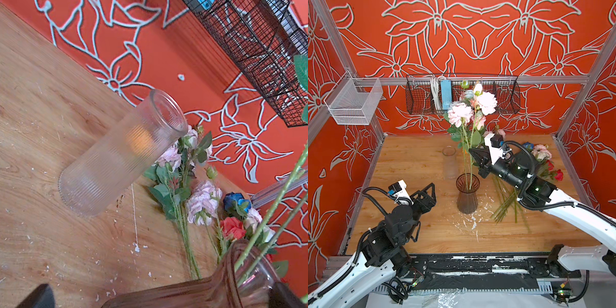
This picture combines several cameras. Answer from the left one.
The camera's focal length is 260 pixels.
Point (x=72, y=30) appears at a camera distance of 58 cm.
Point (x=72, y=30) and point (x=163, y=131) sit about 41 cm from each other.
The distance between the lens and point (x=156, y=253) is 46 cm.
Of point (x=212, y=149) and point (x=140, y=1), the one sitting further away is point (x=212, y=149).
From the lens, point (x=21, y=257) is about 31 cm away.
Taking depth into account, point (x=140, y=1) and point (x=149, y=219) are 43 cm apart.
